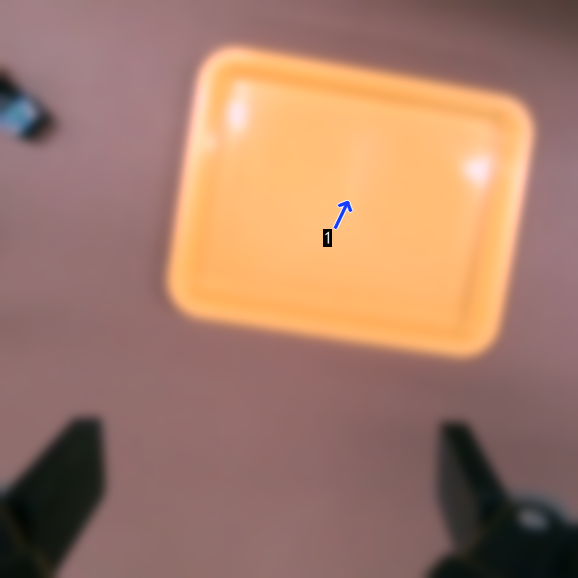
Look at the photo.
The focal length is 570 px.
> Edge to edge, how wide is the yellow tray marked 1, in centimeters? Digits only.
33.8
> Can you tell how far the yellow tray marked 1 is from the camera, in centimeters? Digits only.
58.6
